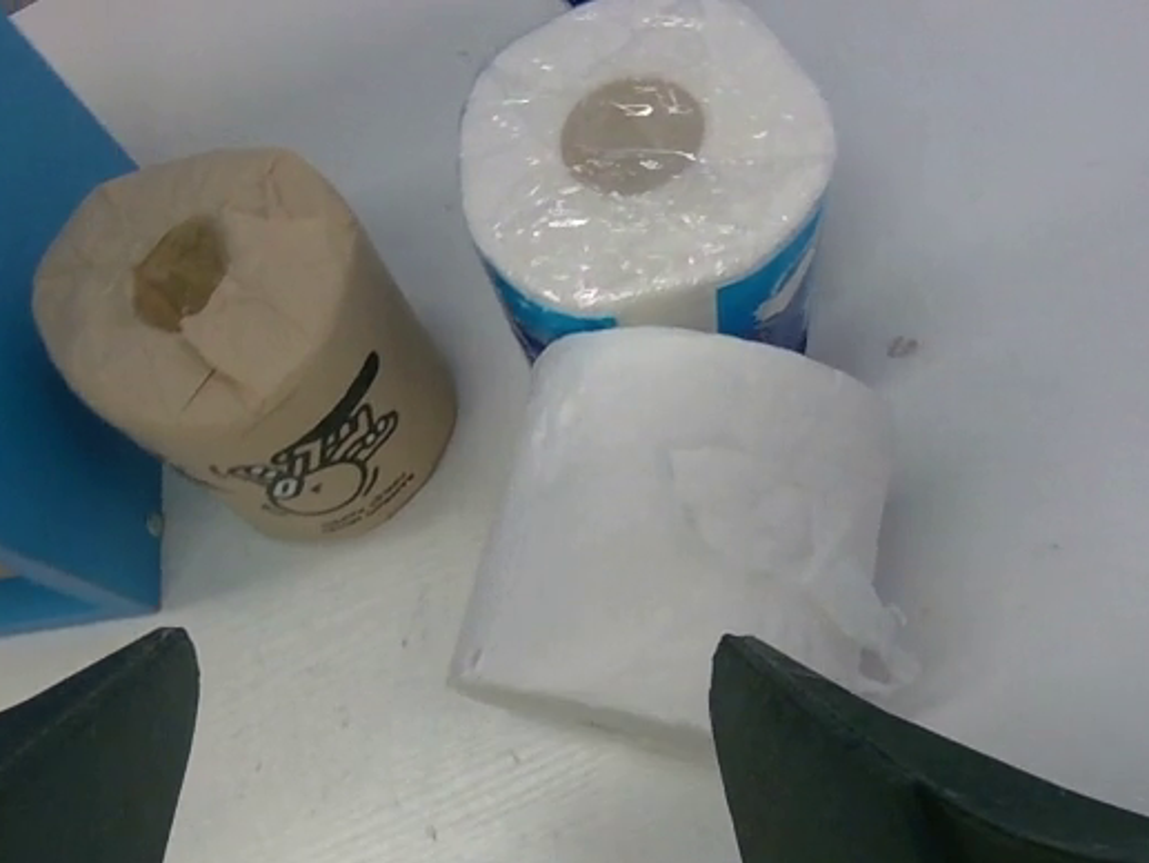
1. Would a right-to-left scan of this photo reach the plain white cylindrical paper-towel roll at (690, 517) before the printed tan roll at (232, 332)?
yes
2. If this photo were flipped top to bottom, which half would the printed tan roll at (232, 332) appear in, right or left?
left
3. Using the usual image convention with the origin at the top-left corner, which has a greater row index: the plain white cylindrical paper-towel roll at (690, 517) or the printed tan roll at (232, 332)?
the plain white cylindrical paper-towel roll
